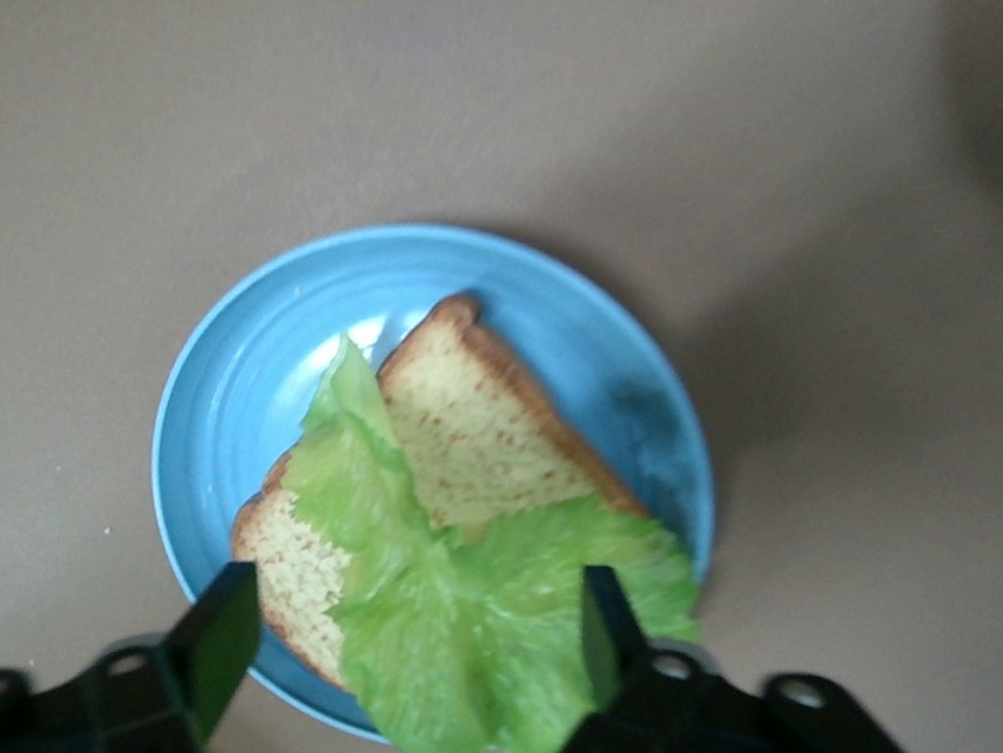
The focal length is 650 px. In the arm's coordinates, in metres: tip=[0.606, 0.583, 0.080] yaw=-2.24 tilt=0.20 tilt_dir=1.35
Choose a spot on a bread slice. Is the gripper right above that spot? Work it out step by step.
Bread slice: at (483, 434)
Spot straight below the gripper: (469, 488)
Offset right in the image ≈ 0.004 m
Offset up in the image ≈ 0.020 m
Image right, in the arm's axes = (cos(yaw), sin(yaw)) = (cos(-2.24), sin(-2.24)) = (-0.620, -0.784)
Image up, in the arm's axes = (-sin(yaw), cos(yaw)) = (0.784, -0.620)
Move = offset right * image right + offset up * image up = 0.004 * (-0.620, -0.784) + 0.020 * (0.784, -0.620) = (0.013, -0.016) m
New position = tip + move = (0.606, 0.583) + (0.013, -0.016) = (0.619, 0.567) m
Distance to move = sqrt(0.013^2 + (-0.016)^2) = 0.021 m
Lined up (within 0.02 m)? 0.021 >= 0.02, so no
